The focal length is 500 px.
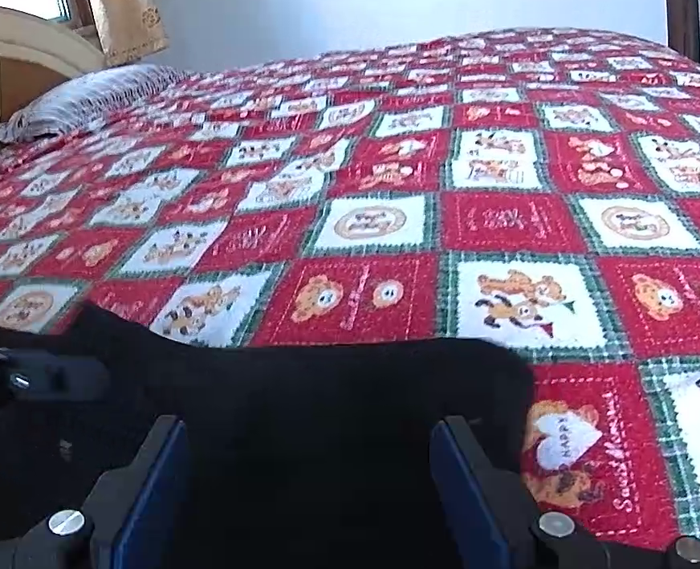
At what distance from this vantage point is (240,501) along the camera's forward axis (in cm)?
14.4

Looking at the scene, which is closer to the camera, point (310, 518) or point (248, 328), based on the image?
point (310, 518)

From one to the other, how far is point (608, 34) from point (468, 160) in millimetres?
1039

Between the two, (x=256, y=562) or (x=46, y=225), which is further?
(x=46, y=225)

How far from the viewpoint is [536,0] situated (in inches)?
75.50

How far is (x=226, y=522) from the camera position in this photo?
0.140m

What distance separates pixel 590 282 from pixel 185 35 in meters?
2.639

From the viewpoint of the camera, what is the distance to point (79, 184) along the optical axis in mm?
621

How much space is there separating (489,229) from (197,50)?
2523 millimetres

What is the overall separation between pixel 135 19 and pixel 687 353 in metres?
2.116

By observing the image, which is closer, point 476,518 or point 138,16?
point 476,518

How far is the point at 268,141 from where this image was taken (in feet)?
2.035

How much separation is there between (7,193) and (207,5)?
198.4 centimetres

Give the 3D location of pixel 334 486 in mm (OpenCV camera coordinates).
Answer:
(-4, 60, 139)

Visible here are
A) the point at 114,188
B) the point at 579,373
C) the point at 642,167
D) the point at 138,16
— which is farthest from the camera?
the point at 138,16

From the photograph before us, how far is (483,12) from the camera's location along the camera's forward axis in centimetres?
201.3

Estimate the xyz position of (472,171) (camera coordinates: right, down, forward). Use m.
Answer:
(0.109, -0.099, 0.419)

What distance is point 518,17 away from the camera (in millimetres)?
1987

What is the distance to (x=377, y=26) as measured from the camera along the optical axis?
2153mm

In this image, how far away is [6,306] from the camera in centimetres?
34.0

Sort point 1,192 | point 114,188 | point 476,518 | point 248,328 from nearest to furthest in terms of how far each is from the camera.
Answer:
point 476,518
point 248,328
point 114,188
point 1,192

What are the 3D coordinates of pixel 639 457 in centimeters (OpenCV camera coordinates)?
(10.9, 6.3, 15.3)

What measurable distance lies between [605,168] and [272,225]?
301mm
